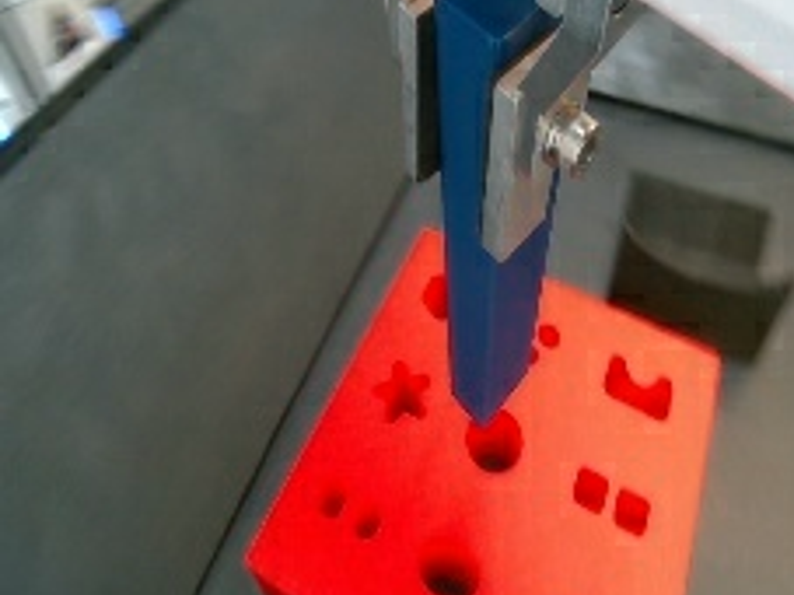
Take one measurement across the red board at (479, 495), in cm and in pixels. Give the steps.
True size ≈ 22.8 cm
Edge pixels: (319, 423), (682, 588)
Size in the image = sqrt((682 - 319)^2 + (588 - 423)^2) = 399 px
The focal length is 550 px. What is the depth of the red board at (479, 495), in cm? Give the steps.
Distance from the camera = focal length * true size / size in the image = 550 * 22.8 / 399 = 31.4 cm
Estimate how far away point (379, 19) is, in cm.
54.9
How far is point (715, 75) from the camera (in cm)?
56.7
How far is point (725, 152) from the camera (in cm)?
55.8
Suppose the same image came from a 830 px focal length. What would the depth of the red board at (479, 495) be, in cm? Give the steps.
Distance from the camera = focal length * true size / size in the image = 830 * 22.8 / 399 = 47.4 cm
